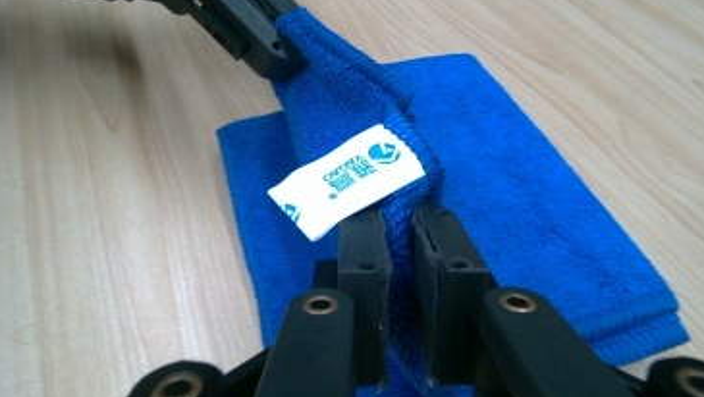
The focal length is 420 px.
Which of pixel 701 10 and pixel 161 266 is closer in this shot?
pixel 161 266

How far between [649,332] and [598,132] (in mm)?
113

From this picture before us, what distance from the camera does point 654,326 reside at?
0.427 ft

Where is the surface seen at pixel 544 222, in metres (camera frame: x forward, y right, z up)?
(0.163, 0.076, -0.010)

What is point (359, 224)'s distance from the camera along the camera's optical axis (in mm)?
88

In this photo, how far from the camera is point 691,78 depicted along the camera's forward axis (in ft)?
0.757

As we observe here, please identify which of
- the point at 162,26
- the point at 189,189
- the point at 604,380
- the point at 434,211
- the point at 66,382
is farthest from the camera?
the point at 162,26

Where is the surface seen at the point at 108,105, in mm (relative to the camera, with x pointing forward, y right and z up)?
(221, -127, 49)

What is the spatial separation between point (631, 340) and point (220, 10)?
17.3 centimetres

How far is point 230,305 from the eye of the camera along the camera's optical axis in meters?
0.157

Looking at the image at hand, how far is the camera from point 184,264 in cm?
16.7

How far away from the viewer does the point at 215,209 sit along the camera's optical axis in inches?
7.17

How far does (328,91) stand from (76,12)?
0.232 meters

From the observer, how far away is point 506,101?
0.670ft

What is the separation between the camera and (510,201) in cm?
17.0

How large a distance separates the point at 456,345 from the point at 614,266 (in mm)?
104

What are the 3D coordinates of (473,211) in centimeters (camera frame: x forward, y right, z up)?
(17.1, 5.0, -0.5)

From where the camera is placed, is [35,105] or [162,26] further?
[162,26]

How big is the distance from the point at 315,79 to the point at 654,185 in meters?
0.161

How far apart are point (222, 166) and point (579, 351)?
17.1 cm

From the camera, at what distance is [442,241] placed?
0.267 feet

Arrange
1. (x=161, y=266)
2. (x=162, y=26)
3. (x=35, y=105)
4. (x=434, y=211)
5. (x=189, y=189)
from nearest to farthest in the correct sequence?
1. (x=434, y=211)
2. (x=161, y=266)
3. (x=189, y=189)
4. (x=35, y=105)
5. (x=162, y=26)

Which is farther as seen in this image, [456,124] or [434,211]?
[456,124]
